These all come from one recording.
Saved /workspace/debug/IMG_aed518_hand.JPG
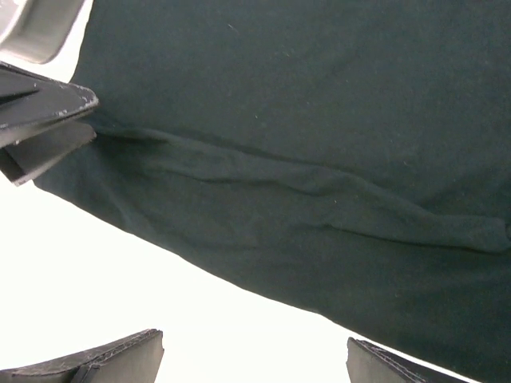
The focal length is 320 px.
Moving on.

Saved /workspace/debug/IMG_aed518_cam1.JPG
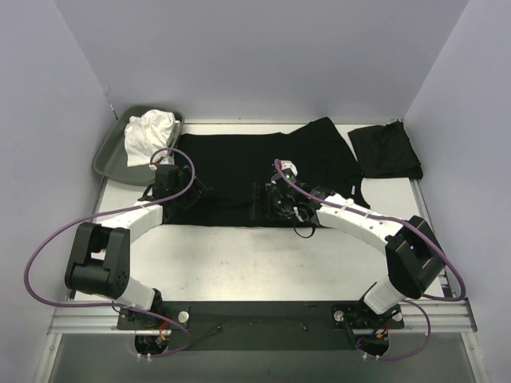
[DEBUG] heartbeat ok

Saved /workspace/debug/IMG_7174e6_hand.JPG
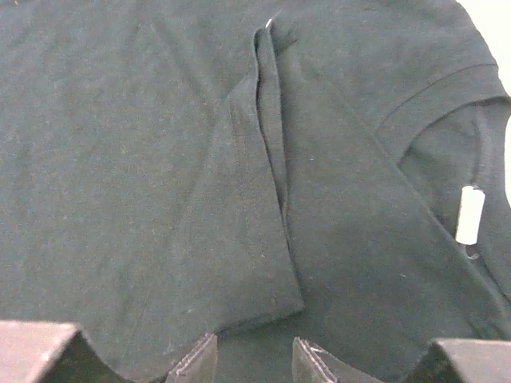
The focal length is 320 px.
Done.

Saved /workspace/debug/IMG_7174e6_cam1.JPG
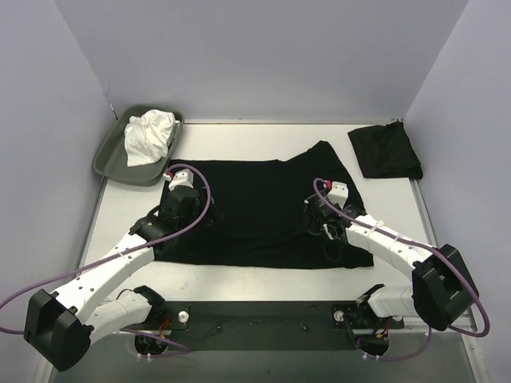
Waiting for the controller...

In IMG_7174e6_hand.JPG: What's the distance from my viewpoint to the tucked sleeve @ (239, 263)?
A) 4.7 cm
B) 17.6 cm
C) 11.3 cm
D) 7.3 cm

B

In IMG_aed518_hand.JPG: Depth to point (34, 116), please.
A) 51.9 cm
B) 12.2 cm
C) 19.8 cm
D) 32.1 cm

C

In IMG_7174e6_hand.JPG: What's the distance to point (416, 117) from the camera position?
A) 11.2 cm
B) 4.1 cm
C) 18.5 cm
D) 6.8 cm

C

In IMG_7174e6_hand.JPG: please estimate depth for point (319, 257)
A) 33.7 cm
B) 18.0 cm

B

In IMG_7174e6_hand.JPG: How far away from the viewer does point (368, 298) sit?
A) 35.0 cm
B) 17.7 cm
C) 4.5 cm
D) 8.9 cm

B

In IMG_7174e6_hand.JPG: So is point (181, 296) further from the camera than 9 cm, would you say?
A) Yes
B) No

A

